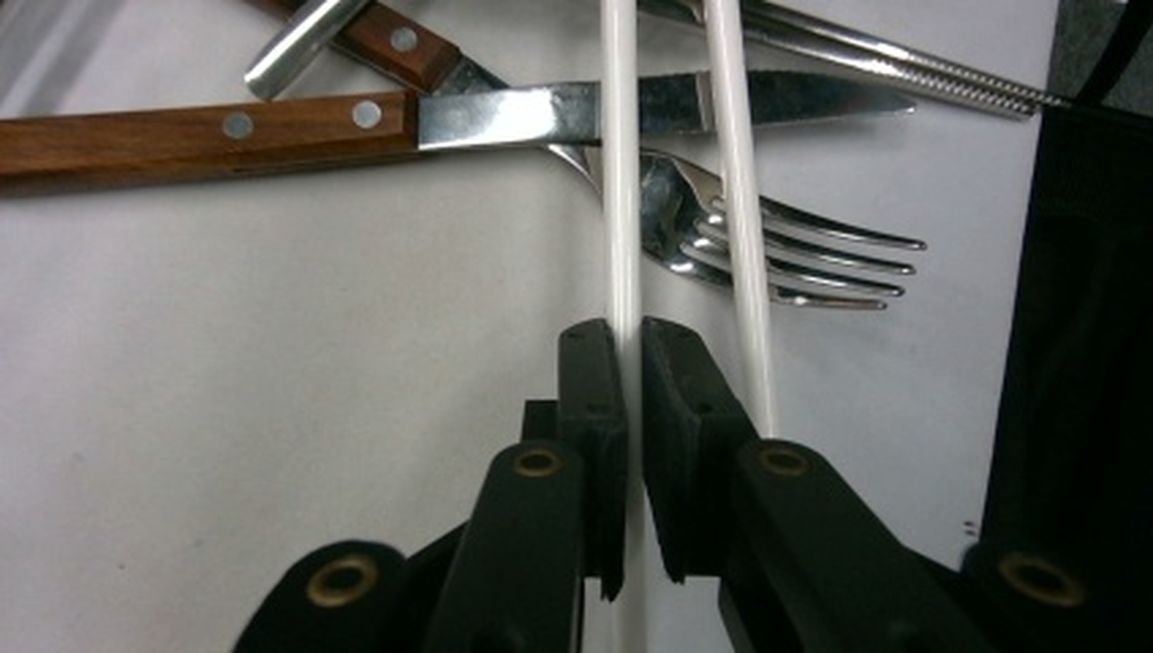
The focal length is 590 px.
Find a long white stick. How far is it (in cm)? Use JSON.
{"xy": [727, 63], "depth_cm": 10.4}
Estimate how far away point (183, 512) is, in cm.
11.4
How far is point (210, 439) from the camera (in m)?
0.12
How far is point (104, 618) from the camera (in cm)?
11.0
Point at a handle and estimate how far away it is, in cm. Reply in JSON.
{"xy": [101, 151], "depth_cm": 12.2}
